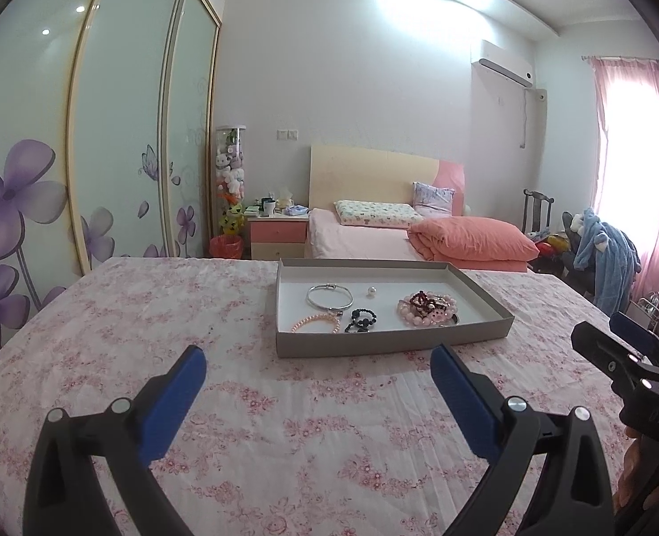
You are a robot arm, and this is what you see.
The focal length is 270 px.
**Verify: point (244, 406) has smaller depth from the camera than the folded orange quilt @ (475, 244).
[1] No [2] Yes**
[2]

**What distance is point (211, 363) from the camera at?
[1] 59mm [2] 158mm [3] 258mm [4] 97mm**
[3]

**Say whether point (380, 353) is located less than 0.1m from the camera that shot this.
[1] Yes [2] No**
[2]

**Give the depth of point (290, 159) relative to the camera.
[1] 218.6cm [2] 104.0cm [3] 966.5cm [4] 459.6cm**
[1]

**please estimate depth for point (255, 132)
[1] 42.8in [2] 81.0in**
[2]

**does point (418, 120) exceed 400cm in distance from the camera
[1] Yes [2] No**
[2]

